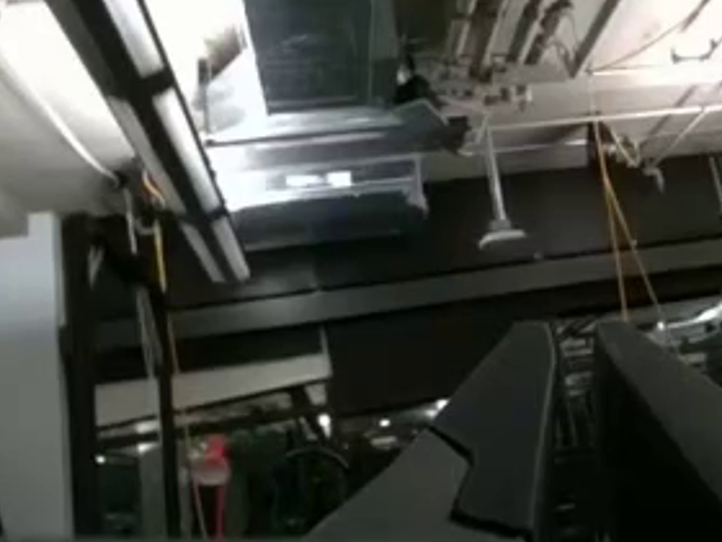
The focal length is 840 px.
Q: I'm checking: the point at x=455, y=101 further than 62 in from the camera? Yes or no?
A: yes
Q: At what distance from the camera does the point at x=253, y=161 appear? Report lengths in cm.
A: 401.8 cm
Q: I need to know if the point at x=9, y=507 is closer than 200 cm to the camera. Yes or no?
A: no
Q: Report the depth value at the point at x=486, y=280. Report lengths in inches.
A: 183.8 in
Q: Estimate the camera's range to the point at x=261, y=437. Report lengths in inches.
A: 176.7 in
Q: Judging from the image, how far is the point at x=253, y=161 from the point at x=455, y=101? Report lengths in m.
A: 1.012 m
